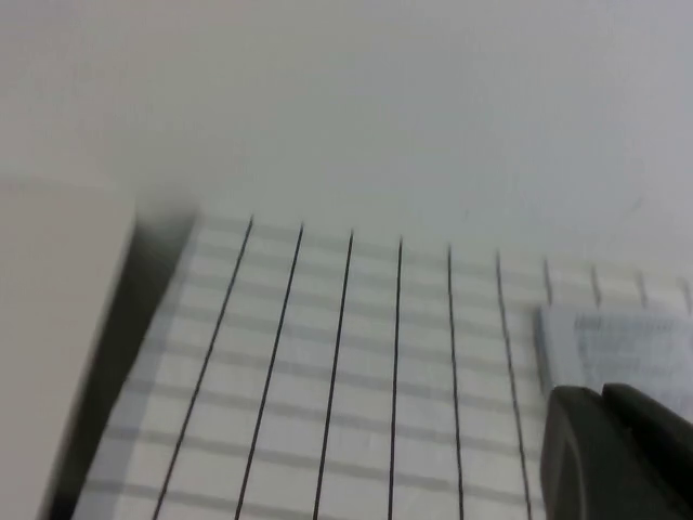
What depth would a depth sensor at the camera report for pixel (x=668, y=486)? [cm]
approx. 7.9 centimeters
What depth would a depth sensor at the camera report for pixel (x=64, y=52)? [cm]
approx. 52.3 centimeters
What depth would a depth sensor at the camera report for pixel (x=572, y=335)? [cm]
approx. 58.9 centimeters
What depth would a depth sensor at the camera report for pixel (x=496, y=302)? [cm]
approx. 60.4 centimeters
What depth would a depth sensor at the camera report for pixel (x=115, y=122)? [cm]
approx. 56.8 centimeters
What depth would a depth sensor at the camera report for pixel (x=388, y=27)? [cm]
approx. 49.8 centimeters
